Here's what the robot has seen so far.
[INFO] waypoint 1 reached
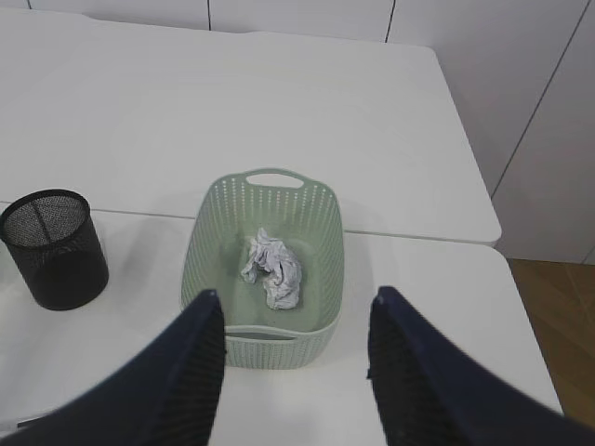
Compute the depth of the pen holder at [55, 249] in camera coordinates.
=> 43.6 cm
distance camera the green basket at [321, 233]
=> 55.9 cm
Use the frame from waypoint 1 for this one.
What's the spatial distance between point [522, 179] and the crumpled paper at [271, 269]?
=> 104.3 cm
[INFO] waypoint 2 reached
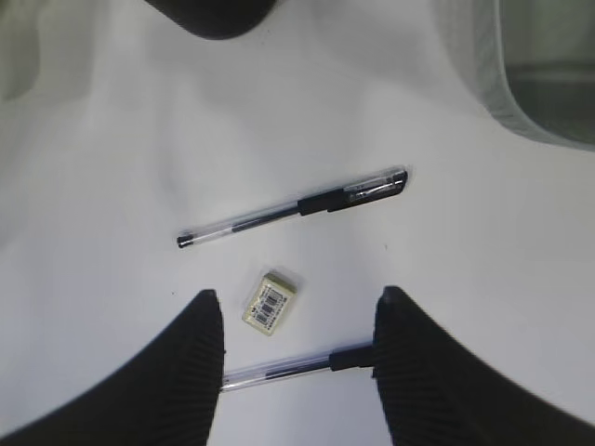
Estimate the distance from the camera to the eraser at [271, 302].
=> 28.3 cm
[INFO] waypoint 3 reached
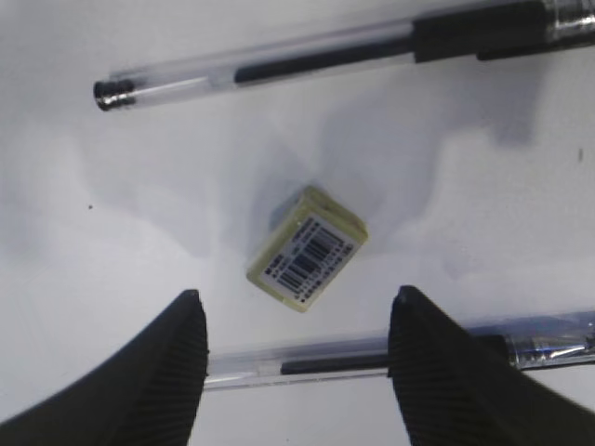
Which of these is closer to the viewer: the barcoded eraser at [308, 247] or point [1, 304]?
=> the barcoded eraser at [308, 247]
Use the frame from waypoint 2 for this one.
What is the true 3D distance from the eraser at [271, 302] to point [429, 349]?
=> 20.5 cm
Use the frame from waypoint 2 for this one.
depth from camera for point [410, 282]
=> 27.8 cm
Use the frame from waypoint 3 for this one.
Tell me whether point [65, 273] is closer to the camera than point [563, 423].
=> no
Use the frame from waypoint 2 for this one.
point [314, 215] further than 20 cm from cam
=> yes
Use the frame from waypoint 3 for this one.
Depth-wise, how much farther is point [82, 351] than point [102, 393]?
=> 9.1 cm
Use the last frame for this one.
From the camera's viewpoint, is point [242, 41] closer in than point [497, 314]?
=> yes
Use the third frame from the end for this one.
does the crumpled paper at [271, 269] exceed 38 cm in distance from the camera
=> yes
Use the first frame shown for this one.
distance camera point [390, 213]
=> 63.8 cm
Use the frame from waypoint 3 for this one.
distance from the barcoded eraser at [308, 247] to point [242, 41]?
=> 5.8 cm
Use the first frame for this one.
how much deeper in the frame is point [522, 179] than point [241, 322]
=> 79.8 cm
